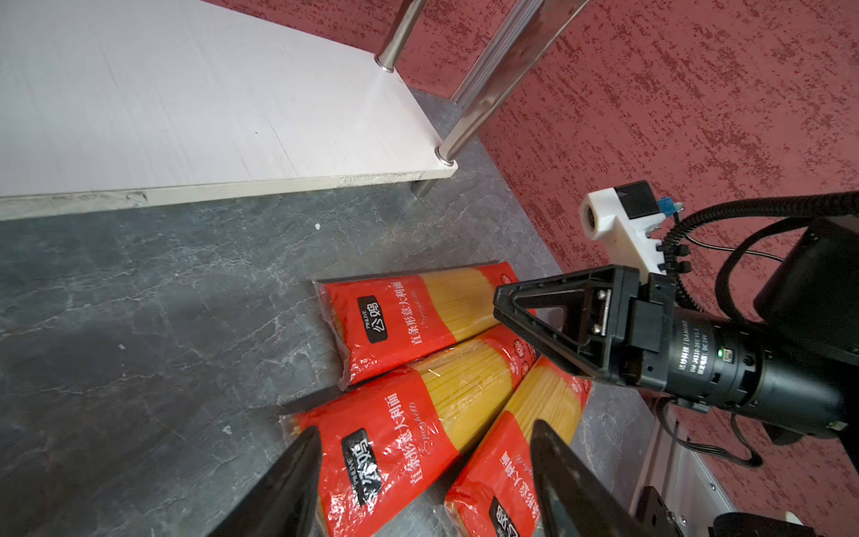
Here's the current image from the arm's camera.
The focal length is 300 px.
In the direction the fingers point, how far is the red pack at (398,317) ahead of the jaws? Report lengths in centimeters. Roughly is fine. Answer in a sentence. The forward distance from the fingertips along the gripper's pointing direction to the red pack at (398,317) is 17 centimeters.
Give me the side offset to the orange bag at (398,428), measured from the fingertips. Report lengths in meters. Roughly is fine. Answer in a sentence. Lining my fingers up with the orange bag at (398,428) takes a sideways move of 0.02 meters to the left.
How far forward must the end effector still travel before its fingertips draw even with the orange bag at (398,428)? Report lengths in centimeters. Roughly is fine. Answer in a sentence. Depth-wise, along the approach, the orange bag at (398,428) lies in front of the fingers by 9 centimeters.
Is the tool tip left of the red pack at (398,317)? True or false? false
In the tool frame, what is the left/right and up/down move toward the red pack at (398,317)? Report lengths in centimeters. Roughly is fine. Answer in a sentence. To line the gripper up with the red pack at (398,317) in its own frame, it should move 2 centimeters to the left and 8 centimeters down.
